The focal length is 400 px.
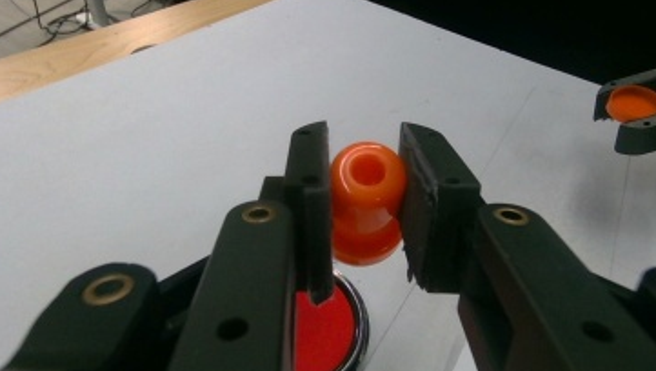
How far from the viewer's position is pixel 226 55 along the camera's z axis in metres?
0.357

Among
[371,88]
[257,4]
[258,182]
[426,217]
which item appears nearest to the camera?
[426,217]

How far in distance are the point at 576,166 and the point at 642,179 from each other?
0.051 metres

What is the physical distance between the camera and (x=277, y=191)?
0.087 m

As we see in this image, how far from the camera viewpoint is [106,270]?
61 mm

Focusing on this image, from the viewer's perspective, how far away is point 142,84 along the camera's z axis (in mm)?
310

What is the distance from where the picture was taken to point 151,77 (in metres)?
0.318

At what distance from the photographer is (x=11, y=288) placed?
181 mm

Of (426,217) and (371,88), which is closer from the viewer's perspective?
(426,217)

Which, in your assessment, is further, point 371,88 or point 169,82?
point 371,88

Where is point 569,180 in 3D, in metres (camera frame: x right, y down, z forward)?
(0.177, -0.003, 0.284)

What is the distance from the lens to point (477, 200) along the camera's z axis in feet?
0.257

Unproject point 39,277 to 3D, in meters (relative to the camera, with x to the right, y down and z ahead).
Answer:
(-0.136, 0.043, 0.187)

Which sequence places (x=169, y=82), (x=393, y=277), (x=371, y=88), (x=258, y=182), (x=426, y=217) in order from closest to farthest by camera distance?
(x=426, y=217) < (x=393, y=277) < (x=258, y=182) < (x=169, y=82) < (x=371, y=88)

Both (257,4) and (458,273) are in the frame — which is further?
(257,4)

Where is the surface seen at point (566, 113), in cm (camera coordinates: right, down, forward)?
(21.6, -6.5, 35.2)

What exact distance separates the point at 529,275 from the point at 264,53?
34.9 centimetres

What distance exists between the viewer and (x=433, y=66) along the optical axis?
389mm

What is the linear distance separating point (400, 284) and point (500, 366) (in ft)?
0.469

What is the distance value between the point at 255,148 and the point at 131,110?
3.80 inches

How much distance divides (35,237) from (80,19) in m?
1.433

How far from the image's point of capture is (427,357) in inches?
7.04

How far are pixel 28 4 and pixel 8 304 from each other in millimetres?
1684
